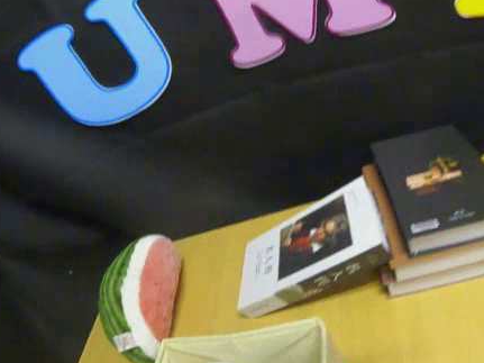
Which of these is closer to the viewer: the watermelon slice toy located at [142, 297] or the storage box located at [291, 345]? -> The storage box.
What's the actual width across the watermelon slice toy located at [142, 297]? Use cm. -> 13.4 cm.
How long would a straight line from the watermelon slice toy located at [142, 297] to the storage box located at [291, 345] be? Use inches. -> 12.5 in.
